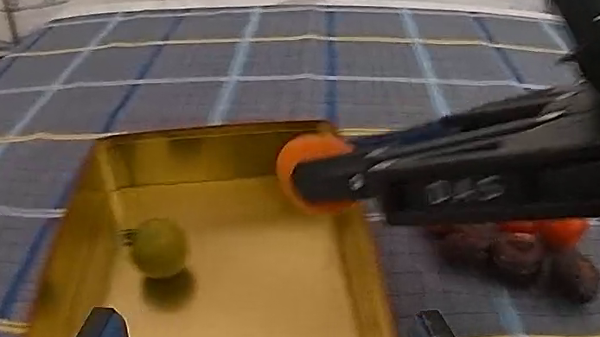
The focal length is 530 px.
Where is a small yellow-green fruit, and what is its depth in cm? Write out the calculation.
Position in the image: (157, 242)
Edge pixels: (155, 217), (162, 278)
Span in the image = sqrt((162 - 155)^2 + (278 - 217)^2) = 61 px
Real span ≈ 3.7 cm
Distance = focal length * real span / span in the image = 530 * 3.7 / 61 = 32.1 cm
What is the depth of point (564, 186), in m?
0.118
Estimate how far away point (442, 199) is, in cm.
14.1
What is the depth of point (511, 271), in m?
0.298
